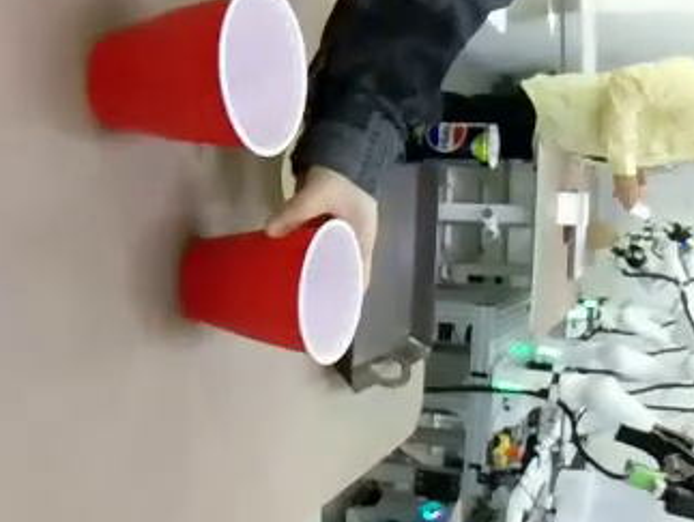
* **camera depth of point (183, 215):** 54.3 cm
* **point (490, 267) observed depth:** 326.0 cm
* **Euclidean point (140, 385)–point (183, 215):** 12.3 cm
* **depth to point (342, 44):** 58.8 cm
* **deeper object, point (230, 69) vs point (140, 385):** point (140, 385)
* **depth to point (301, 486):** 75.0 cm
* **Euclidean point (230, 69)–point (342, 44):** 19.2 cm
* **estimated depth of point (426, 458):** 273.6 cm
